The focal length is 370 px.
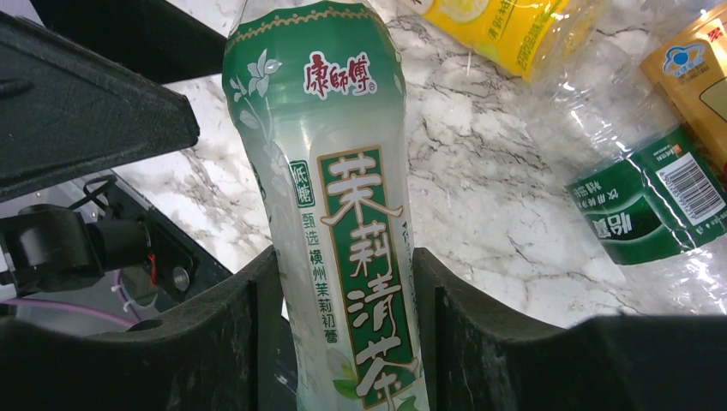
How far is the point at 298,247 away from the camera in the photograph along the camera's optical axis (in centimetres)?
11.3

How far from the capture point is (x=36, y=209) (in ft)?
1.248

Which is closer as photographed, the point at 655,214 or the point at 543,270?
the point at 655,214

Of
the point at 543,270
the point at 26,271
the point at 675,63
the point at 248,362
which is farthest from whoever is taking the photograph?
the point at 26,271

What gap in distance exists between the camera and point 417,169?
30.8cm

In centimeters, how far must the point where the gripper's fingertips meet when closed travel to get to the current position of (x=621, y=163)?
15.0

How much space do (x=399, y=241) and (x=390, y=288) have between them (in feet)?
0.049

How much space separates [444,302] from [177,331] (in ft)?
0.189

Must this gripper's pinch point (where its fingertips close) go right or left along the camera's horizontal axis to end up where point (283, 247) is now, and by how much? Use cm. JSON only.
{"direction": "left", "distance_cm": 1.9}

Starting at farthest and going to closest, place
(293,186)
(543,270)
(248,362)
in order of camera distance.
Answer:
(543,270) → (293,186) → (248,362)

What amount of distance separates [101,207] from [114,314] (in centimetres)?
16.1

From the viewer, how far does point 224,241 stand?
42.4cm

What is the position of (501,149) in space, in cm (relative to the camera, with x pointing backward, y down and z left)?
(-27.6, -4.4, -10.1)

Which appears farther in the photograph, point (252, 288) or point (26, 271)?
point (26, 271)

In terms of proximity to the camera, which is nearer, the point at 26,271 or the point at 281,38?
the point at 281,38

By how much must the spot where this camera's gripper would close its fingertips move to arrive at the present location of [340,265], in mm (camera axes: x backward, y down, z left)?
(37, -1, 1)

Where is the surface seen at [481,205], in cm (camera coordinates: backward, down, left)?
(-28.7, -0.2, -8.9)

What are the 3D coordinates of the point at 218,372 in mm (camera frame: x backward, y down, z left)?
(-71, 32, 28)

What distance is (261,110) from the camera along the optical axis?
4.12 inches

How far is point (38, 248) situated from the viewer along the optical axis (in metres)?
0.357

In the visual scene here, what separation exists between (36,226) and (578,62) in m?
0.482

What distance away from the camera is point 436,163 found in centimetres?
30.0

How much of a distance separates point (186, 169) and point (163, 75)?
293 mm

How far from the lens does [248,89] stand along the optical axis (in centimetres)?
10.5

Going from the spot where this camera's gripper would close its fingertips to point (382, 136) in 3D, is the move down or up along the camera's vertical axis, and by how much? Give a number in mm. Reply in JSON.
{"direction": "up", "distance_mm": 40}

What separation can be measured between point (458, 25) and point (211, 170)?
31.0 centimetres

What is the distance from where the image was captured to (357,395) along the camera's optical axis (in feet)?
0.384
